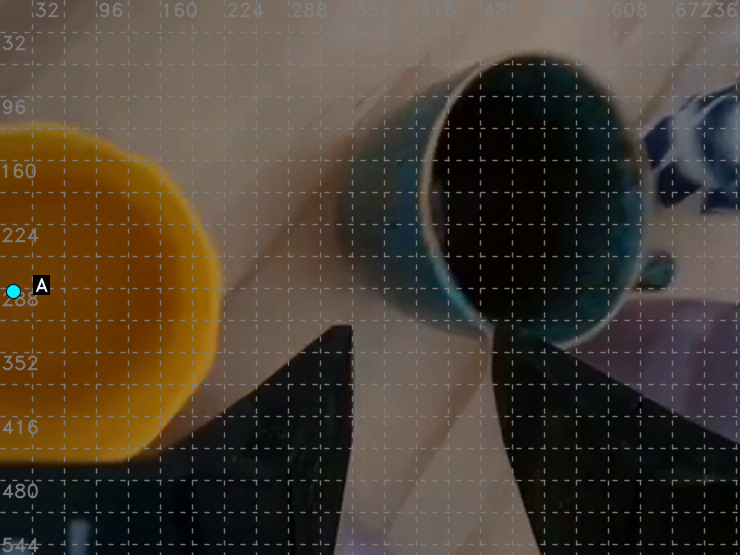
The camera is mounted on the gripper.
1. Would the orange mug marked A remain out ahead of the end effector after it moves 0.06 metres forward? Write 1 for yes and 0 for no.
1
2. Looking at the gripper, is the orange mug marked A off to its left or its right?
Left
